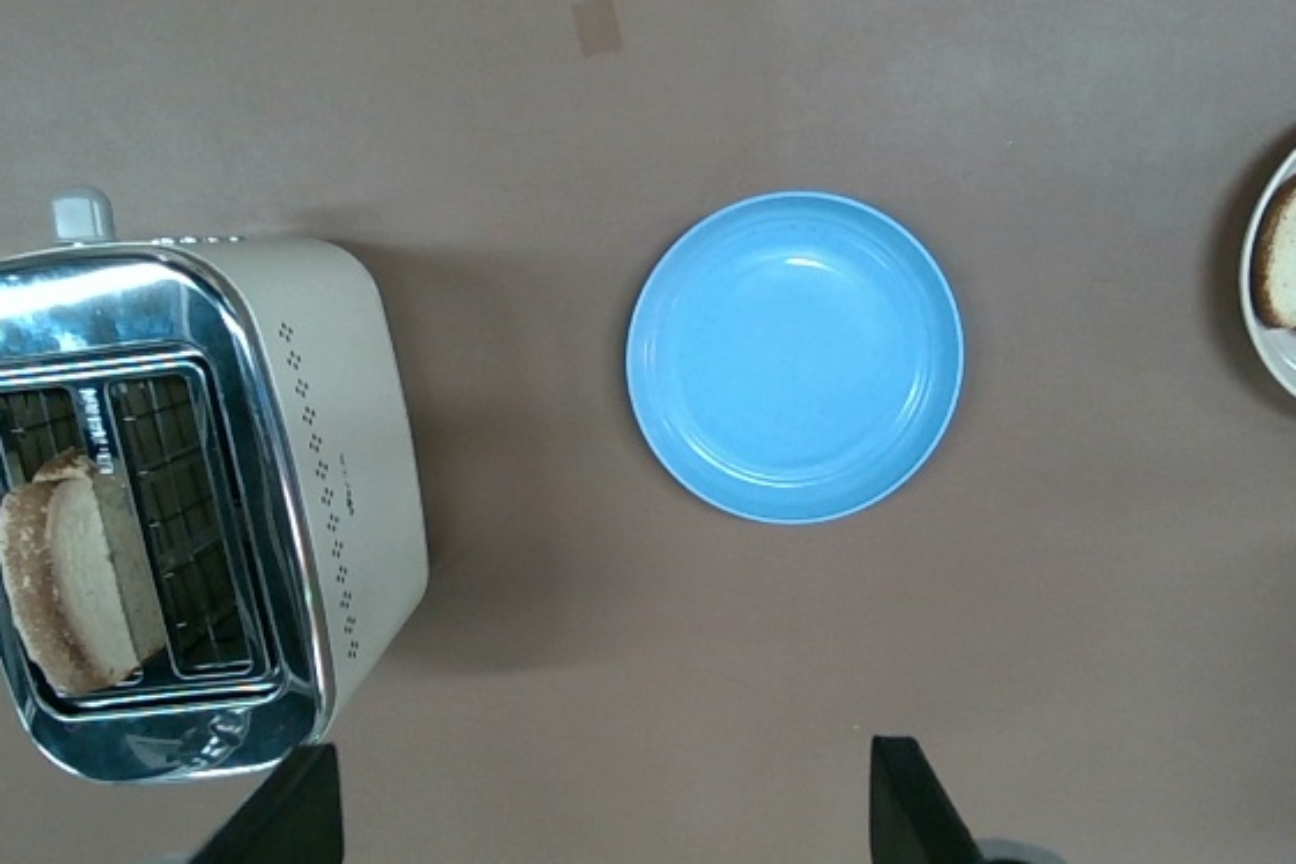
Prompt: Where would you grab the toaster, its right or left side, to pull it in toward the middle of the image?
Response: right

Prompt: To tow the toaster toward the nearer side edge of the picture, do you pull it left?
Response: yes

